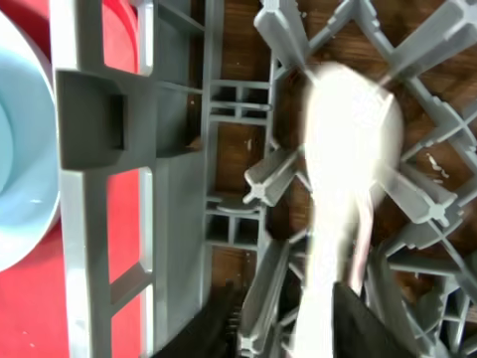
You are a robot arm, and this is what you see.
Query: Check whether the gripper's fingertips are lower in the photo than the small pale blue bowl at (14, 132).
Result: yes
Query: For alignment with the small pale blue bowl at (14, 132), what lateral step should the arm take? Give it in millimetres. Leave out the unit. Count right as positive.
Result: -178
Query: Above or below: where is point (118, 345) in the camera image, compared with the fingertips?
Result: below
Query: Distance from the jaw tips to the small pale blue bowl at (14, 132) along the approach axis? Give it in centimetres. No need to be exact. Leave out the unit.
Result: 13
